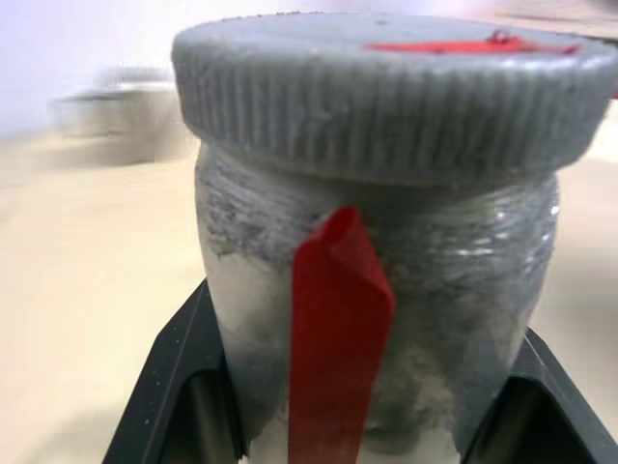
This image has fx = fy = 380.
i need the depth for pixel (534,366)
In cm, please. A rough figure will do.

roughly 6 cm

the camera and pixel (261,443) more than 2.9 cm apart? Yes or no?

yes

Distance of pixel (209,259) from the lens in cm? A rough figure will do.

roughly 6 cm

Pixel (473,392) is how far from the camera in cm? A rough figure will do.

roughly 6 cm

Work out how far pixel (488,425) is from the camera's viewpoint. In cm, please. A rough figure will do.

roughly 6 cm

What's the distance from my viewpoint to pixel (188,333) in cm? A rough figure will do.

roughly 7 cm

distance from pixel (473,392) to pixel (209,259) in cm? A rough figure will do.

roughly 4 cm

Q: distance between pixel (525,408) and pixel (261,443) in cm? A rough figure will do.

roughly 4 cm

